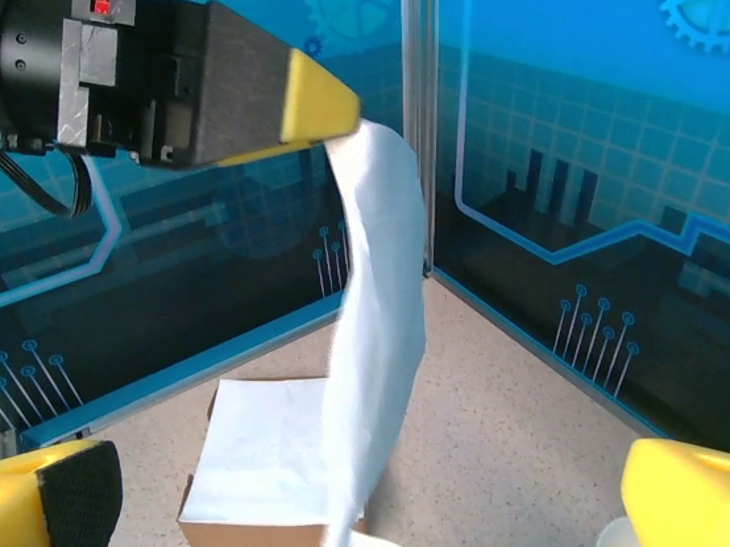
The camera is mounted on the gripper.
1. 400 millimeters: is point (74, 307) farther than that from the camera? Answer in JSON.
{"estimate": true}
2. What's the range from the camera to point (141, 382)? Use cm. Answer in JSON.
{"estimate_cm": 81.4}
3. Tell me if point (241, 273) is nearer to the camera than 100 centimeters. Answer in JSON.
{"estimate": true}
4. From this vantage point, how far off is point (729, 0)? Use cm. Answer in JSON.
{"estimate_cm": 46.2}
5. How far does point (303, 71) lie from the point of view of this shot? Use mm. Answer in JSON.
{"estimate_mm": 194}
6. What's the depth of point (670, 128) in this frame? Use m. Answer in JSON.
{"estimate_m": 0.544}
